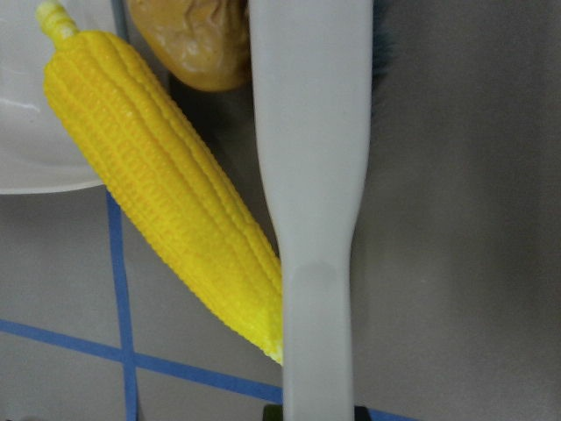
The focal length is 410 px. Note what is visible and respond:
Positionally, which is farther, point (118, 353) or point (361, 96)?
point (118, 353)

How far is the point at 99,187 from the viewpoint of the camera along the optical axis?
244mm

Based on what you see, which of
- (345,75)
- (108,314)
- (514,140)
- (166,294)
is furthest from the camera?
(108,314)

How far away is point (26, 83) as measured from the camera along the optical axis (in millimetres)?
243

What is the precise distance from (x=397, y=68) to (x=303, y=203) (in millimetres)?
86

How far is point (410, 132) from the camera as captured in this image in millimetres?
172

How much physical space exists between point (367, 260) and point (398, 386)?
0.212 ft

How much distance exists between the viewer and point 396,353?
19.3cm

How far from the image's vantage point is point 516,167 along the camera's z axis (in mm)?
160

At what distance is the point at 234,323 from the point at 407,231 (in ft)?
0.280

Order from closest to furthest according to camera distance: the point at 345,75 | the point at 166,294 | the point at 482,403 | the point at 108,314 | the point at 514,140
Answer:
the point at 345,75 → the point at 514,140 → the point at 482,403 → the point at 166,294 → the point at 108,314

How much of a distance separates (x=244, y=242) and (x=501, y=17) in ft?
0.430

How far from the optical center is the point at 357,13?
0.369 feet

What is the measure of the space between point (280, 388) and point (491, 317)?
0.115 metres

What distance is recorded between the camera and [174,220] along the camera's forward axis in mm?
165

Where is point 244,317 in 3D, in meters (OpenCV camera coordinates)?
(-0.015, 0.044, 0.167)

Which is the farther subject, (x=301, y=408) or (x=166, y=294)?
(x=166, y=294)

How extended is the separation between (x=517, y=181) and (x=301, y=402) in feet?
0.386

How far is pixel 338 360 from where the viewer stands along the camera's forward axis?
0.121 metres

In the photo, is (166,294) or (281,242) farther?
(166,294)

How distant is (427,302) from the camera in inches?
7.21

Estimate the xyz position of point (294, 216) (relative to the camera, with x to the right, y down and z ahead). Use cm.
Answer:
(0.4, 0.2, 12.0)

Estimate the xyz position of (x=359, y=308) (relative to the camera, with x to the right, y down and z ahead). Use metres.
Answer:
(0.038, 0.048, 0.196)
